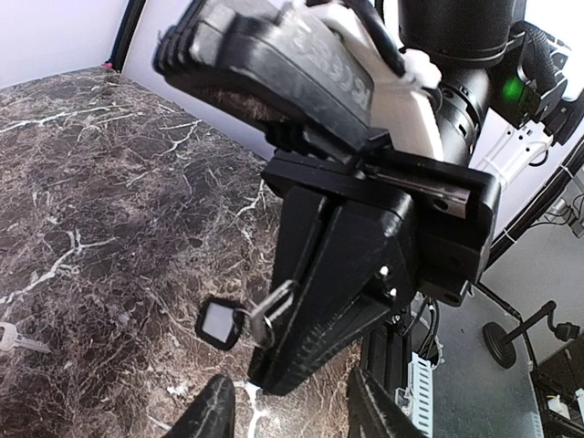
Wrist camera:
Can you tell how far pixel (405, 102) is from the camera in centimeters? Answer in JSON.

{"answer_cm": 8.9}

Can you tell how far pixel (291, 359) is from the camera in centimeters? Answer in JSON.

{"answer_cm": 10.6}

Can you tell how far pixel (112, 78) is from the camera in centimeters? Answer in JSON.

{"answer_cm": 55.3}

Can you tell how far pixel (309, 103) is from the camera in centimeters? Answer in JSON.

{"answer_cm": 6.2}

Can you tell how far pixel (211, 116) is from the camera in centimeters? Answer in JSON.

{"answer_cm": 66.3}

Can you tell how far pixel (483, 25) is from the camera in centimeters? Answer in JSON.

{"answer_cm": 9.2}

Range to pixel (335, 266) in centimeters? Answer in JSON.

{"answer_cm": 10.3}

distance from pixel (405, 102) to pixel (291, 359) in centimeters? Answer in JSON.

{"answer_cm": 9.6}

